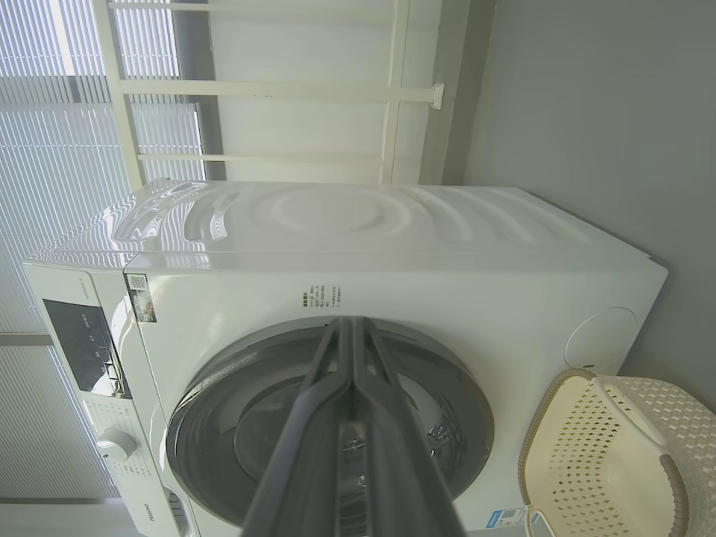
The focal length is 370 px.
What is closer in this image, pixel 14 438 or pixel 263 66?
pixel 263 66

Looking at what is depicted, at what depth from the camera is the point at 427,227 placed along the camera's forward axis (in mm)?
558

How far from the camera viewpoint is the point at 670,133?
1.595ft

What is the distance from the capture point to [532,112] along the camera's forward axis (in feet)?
2.628

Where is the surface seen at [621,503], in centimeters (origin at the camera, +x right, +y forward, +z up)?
(40.3, 55.2, -35.8)

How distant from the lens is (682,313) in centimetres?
47.0

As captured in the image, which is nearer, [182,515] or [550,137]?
[182,515]

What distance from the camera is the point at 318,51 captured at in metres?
1.051

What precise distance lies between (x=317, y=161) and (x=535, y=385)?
924 mm

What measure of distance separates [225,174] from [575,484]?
119.6 centimetres

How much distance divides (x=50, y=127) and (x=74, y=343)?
44.93 inches

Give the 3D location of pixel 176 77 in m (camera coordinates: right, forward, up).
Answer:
(-0.555, 1.068, 0.586)

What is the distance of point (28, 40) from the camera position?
103.6 cm

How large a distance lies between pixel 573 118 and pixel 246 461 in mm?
830

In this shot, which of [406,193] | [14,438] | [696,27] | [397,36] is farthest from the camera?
[14,438]

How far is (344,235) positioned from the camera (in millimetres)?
513

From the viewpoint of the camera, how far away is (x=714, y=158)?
1.398 feet

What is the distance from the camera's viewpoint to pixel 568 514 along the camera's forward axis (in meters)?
0.555

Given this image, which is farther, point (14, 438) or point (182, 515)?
point (14, 438)

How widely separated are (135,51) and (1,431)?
199.0 centimetres

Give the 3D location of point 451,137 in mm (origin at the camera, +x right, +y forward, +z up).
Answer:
(267, 1049, 375)

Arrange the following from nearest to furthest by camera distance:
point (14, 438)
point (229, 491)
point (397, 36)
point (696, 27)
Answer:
1. point (696, 27)
2. point (229, 491)
3. point (397, 36)
4. point (14, 438)

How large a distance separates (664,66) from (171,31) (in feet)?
3.877
